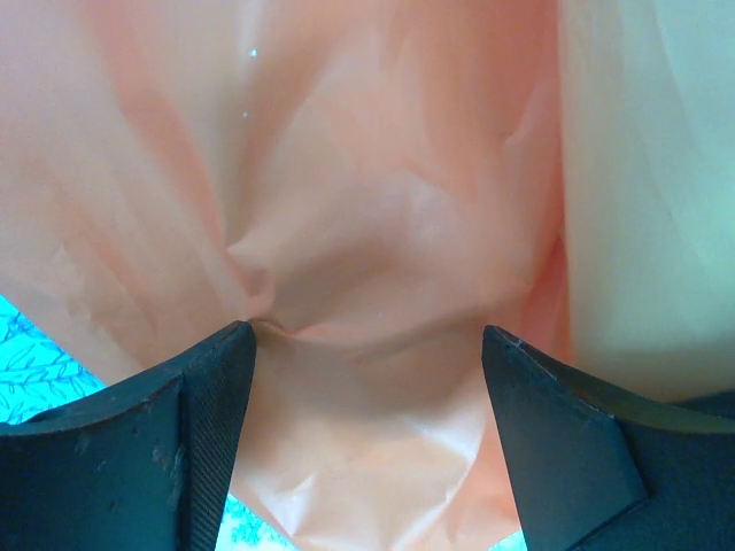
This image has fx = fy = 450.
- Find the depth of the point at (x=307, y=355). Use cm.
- 15.0 cm.
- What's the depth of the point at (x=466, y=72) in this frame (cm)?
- Around 13.7 cm.
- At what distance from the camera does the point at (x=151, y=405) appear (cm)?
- Close to 8.1 cm.
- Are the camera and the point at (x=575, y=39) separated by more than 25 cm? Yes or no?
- no
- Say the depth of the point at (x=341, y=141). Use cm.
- 13.8 cm from the camera.
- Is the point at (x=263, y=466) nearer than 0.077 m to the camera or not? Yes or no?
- no
